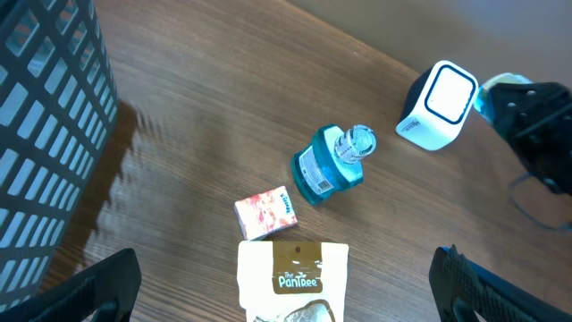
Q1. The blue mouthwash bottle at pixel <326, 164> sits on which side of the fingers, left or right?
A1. Right

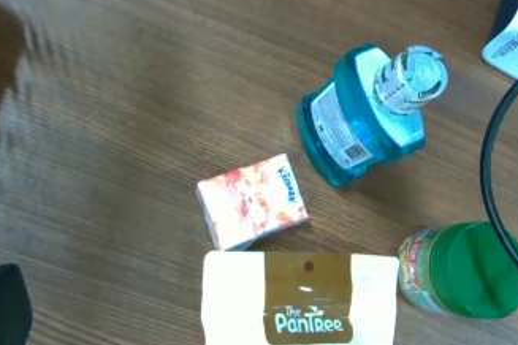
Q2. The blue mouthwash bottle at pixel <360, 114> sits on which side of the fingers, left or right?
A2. Right

